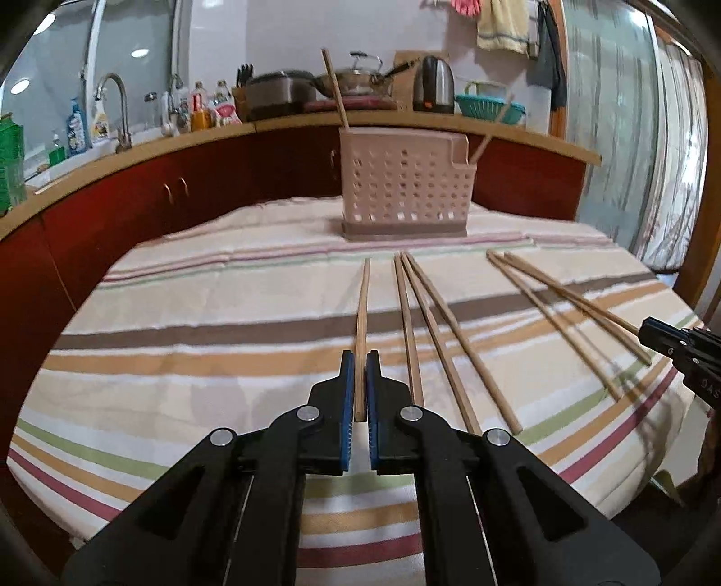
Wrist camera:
Give the depth of the surface at <343, 505> relative to the camera. (Unit: meters) Digits only.
0.11
If I'm looking through this camera, how far away is the surface at <467, 187> (meters)? Digits only.
0.35
depth of the surface at <571, 256>
(Unit: meters) Digits only.
0.35
The surface at <172, 133> or the surface at <344, 54>, which one's closer?
surface at <172, 133>
